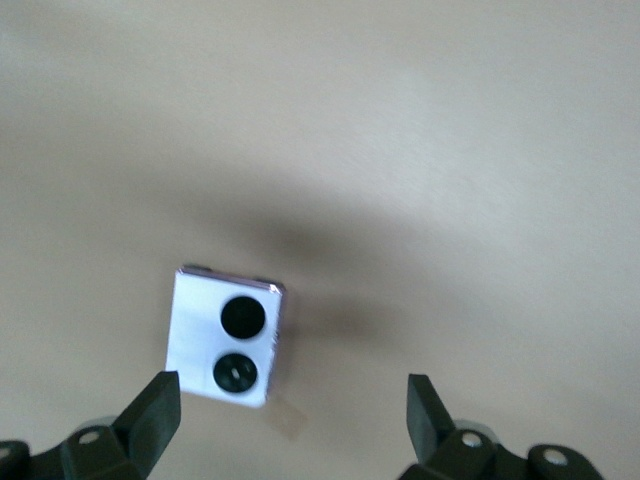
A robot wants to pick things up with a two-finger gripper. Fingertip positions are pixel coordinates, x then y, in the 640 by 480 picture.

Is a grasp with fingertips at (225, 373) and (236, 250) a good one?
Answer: No

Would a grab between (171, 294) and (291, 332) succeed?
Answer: Yes

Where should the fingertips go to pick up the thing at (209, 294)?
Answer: [[168, 319], [290, 345]]

